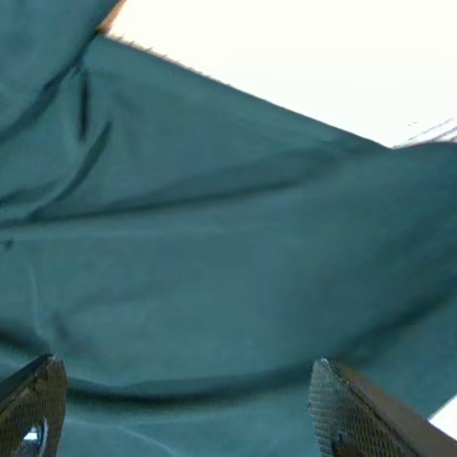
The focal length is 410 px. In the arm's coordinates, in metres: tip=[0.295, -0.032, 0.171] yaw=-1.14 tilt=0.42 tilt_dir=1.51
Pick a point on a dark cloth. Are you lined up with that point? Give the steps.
Dark cloth: at (90, 211)
Where the gripper would land: (293, 220)
Offset right in the image ≈ -0.151 m
Offset up in the image ≈ -0.005 m, after correcting for the viewing angle (in raw pixels, the point is above the landing spot)
Image right, in the arm's axes = (cos(yaw), sin(yaw)) = (cos(-1.14), sin(-1.14)) = (0.418, -0.909)
Image up, in the arm's axes = (-sin(yaw), cos(yaw)) = (0.909, 0.418)
Move = offset right · image right + offset up · image up = -0.151 · (0.418, -0.909) + (-0.005) · (0.909, 0.418) = (-0.068, 0.135) m
New position = tip + move = (0.295, -0.032) + (-0.068, 0.135) = (0.227, 0.103) m
Distance to move = √((-0.068)² + 0.135²) = 0.151 m
Lined up (within 0.02 m)? 0.151 ≥ 0.02, so no
